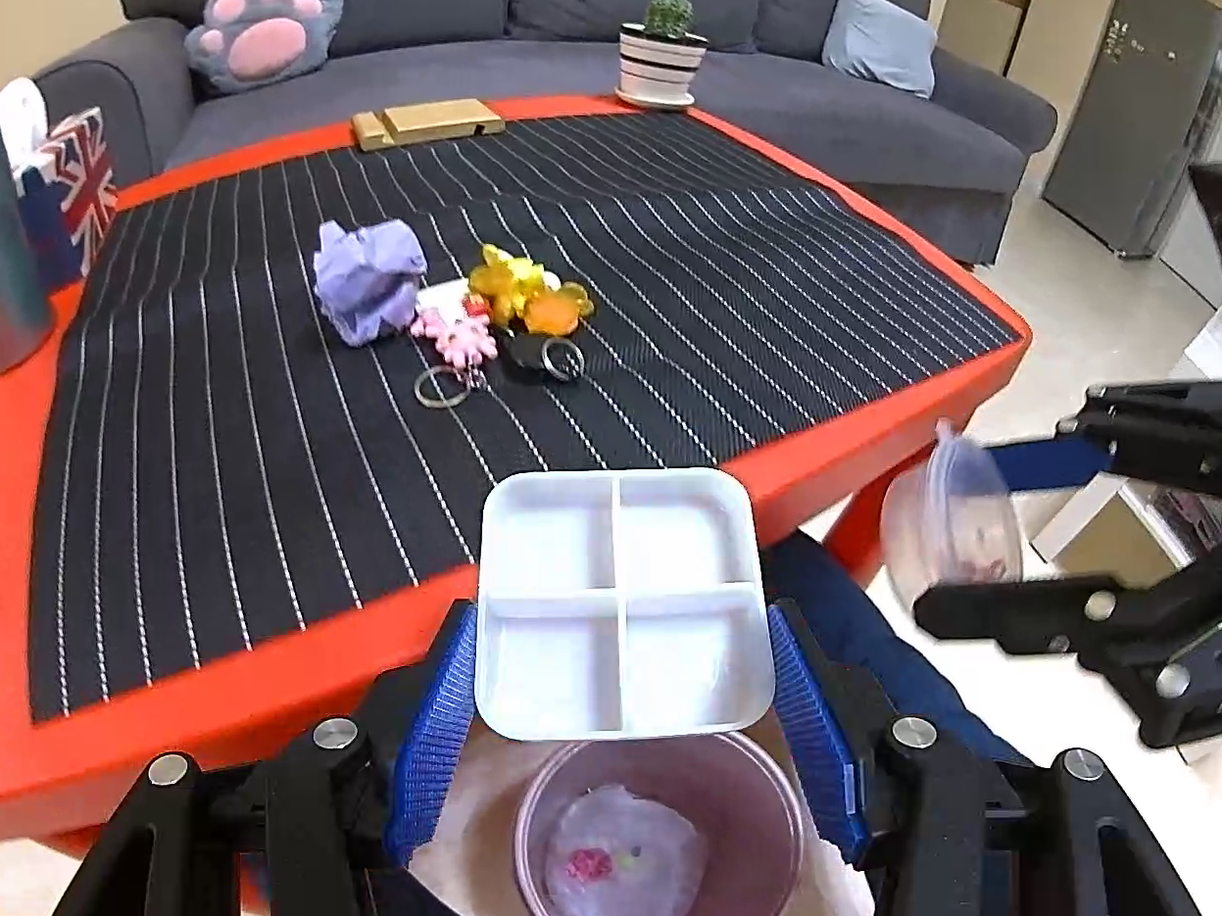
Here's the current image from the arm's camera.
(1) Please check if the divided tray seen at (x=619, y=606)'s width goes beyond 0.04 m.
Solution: yes
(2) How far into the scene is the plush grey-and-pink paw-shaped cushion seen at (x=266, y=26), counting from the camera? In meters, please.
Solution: 0.653
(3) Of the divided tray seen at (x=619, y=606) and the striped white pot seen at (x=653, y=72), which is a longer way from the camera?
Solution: striped white pot
